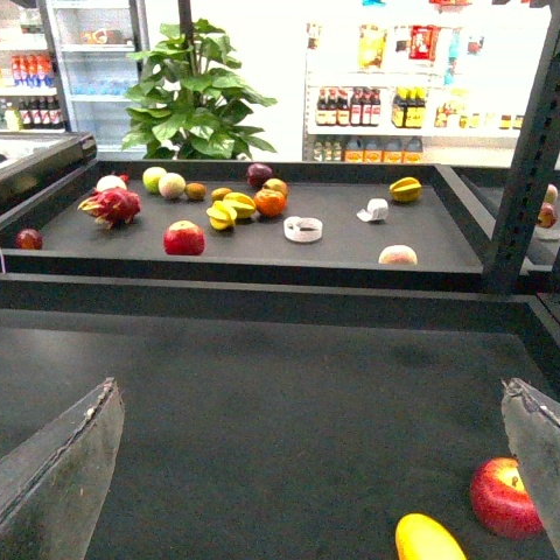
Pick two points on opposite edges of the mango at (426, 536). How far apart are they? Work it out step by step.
Physical span ~ 5.9 cm
Edges: (394, 536), (453, 536)
Span in pixels = 453 - 394 = 59 px
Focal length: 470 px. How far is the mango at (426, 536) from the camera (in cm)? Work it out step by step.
Depth = focal length * physical span / span in pixels = 470 * 5.9 / 59 = 47.0 cm
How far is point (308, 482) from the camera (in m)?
0.574
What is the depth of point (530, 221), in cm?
77.4
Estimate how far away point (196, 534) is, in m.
0.518
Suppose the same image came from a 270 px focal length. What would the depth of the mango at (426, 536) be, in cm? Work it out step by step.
Depth = focal length * physical span / span in pixels = 270 * 5.9 / 59 = 27.0 cm
